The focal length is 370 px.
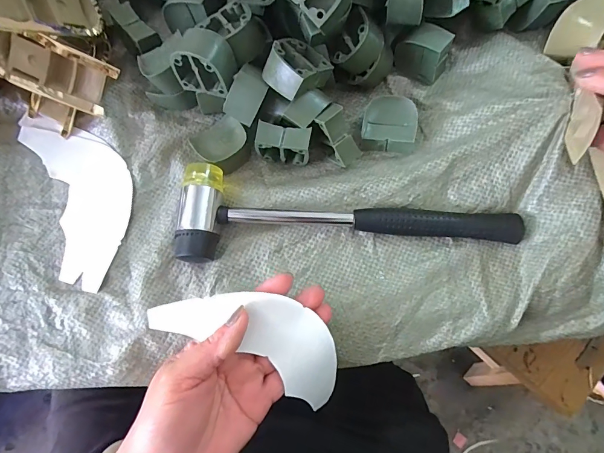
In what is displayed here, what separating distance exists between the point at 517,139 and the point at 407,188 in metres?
0.094

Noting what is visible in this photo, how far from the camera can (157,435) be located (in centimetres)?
22.0

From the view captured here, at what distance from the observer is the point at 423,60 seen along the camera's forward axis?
327 millimetres

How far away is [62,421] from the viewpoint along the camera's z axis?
1.342ft

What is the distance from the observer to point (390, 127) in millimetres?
310

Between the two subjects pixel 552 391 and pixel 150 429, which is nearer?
pixel 150 429

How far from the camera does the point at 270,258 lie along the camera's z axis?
30.3 centimetres

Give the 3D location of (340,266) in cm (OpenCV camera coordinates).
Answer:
(3.2, 3.3, 30.2)

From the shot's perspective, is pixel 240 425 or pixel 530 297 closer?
pixel 240 425

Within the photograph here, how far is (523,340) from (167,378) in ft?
0.938

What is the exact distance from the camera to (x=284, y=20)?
30.4 centimetres

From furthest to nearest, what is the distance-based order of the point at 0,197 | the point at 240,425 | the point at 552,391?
the point at 552,391, the point at 0,197, the point at 240,425

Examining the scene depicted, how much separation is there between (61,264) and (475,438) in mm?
990

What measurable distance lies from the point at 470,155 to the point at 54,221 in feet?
1.165

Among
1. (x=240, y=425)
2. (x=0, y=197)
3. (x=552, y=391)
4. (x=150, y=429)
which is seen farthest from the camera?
(x=552, y=391)

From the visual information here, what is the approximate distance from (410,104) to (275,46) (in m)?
0.119

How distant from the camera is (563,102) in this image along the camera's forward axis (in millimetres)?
279

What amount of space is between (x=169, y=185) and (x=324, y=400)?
0.226 metres

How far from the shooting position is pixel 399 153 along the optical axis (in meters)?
0.321

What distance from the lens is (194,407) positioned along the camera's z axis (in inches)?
8.88

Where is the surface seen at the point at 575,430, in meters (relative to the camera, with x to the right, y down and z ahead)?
(0.669, 0.501, 0.898)

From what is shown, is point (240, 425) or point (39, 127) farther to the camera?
point (39, 127)

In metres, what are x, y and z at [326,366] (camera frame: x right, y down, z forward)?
(0.018, 0.105, 0.274)
